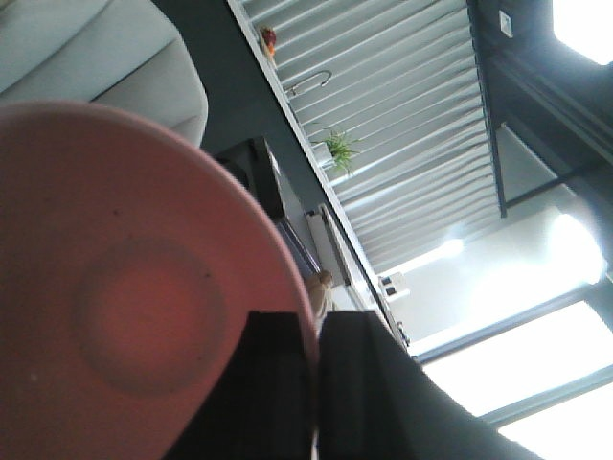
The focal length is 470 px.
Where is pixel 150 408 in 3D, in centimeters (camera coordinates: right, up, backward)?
(-5.6, -6.9, -17.4)

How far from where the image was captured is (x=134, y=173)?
15.1 centimetres

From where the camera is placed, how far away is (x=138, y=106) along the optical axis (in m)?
1.007

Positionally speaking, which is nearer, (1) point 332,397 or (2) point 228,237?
(1) point 332,397

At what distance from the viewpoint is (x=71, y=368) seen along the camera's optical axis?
0.173m

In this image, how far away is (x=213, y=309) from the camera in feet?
0.578

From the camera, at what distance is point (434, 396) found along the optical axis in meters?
0.084

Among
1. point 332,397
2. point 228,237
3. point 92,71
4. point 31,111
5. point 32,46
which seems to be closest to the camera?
point 332,397

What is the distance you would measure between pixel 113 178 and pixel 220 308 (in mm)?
60

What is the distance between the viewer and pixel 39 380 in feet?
0.543

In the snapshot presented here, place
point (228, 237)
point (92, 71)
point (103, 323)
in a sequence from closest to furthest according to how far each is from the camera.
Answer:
point (228, 237)
point (103, 323)
point (92, 71)

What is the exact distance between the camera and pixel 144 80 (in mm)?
996

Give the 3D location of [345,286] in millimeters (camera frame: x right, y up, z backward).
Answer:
(201, -325, -2279)

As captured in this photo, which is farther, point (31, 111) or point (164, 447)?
point (164, 447)

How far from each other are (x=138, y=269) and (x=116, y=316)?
0.065 ft

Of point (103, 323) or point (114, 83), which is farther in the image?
point (114, 83)

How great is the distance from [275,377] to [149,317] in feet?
0.330

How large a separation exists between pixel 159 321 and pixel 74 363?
33mm

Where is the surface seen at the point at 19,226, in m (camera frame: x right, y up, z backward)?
(-0.093, -0.003, -0.156)

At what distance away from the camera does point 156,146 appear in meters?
0.137

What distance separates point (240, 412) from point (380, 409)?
25mm

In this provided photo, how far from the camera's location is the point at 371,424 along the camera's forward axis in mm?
85

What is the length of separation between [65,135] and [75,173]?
1.9 cm
